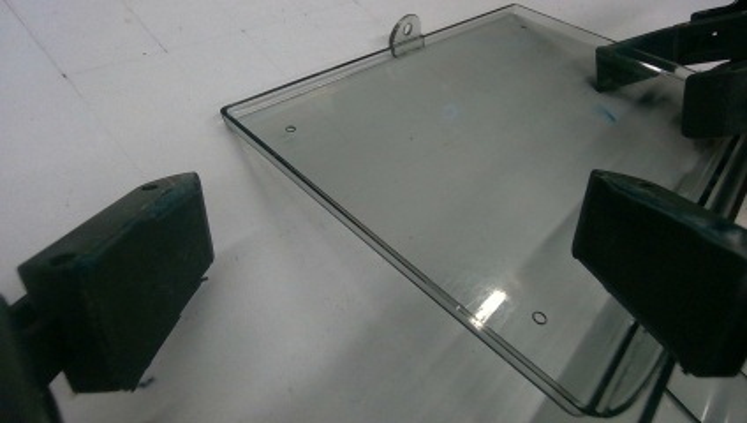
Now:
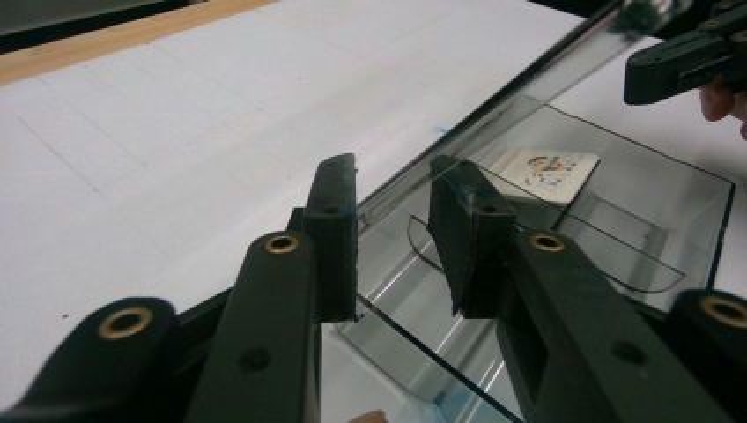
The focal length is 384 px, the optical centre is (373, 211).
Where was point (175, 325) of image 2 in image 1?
on the gripper
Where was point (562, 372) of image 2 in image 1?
on the gripper
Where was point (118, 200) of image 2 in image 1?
[114, 112]
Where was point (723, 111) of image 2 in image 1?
out of view
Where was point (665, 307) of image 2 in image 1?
out of view
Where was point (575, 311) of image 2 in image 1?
on the gripper
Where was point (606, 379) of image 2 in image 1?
on the gripper
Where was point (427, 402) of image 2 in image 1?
out of view
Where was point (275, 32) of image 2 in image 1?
out of view
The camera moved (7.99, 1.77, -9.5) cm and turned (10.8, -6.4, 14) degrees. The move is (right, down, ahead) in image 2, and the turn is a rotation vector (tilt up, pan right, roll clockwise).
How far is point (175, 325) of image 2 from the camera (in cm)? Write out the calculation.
Match in image 1: it moves with the camera, so can't triangulate
Depth by eye ~ 6.1 cm
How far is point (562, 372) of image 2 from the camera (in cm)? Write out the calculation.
Match in image 1: it moves with the camera, so can't triangulate
Depth by eye ~ 5.3 cm
